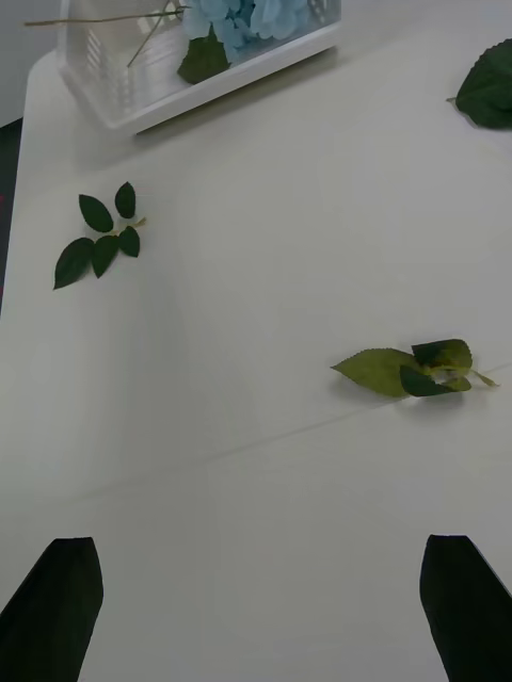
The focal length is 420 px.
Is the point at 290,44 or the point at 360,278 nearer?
the point at 360,278

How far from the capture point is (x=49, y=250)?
1.817ft

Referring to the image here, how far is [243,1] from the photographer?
543 mm

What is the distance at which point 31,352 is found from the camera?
482 mm

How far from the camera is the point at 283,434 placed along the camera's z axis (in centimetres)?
34.5

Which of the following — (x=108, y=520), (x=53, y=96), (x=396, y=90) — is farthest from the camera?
(x=53, y=96)

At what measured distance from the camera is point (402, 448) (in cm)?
31.2

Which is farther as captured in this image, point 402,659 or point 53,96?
point 53,96

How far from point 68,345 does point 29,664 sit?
43.0 centimetres

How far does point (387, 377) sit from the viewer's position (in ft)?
1.074

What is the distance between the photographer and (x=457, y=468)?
0.966ft

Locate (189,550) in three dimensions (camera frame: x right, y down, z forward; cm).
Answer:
(-4.8, 16.4, 32.8)

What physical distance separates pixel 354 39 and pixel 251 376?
478 millimetres

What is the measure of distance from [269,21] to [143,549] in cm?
62.3

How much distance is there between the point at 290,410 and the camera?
0.352 meters

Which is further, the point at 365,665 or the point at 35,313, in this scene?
the point at 35,313

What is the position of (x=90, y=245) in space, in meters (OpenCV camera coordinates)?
(-0.198, -0.120, 0.515)

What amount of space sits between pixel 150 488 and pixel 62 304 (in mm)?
261

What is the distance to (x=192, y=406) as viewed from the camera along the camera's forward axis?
38.3cm

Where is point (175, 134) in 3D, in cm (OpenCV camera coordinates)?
(-10.4, -28.8, 57.7)

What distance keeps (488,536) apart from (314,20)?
651 mm

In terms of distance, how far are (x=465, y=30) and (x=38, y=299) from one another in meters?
0.602

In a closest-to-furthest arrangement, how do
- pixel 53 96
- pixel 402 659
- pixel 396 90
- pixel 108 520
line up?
1. pixel 402 659
2. pixel 108 520
3. pixel 396 90
4. pixel 53 96
